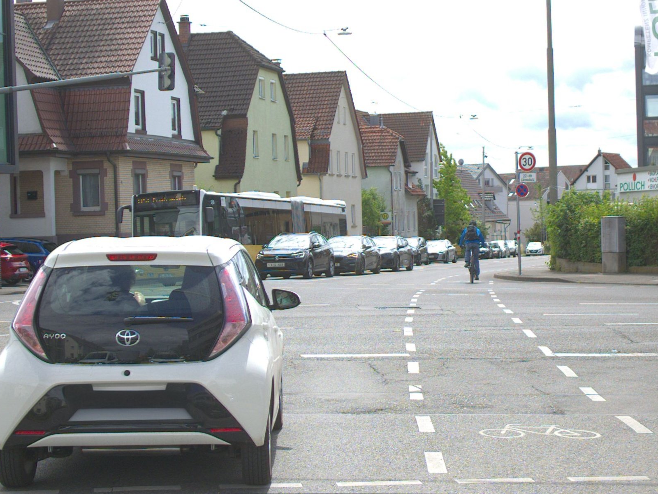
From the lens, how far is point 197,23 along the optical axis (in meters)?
69.6

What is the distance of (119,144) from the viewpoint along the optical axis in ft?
170

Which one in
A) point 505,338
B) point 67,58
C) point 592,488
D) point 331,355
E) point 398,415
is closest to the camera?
point 592,488

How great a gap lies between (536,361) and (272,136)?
172ft

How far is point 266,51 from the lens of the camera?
70.1m

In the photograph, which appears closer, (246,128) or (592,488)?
(592,488)

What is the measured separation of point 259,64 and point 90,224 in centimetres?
1812

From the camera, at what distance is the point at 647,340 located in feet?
60.9

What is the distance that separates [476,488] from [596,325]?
40.6 feet

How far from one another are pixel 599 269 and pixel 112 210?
19683 mm

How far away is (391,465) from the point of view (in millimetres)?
9287

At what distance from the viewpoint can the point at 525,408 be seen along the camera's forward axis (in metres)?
12.3

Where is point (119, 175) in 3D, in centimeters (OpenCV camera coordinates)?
(-779, -262, 5225)

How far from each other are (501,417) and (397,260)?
4400cm

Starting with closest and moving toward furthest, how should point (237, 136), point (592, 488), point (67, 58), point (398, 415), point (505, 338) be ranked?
point (592, 488), point (398, 415), point (505, 338), point (67, 58), point (237, 136)

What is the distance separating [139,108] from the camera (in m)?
52.2

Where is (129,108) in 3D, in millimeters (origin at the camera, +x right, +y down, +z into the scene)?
(-7425, -5108, 52366)

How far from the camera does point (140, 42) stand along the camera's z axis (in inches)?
2125

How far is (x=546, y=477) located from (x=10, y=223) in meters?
37.2

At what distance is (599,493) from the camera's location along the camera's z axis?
8225 millimetres

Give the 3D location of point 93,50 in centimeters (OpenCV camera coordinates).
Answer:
(-906, -753, 5423)

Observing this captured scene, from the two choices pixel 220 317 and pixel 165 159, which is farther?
pixel 165 159

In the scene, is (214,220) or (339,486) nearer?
(339,486)
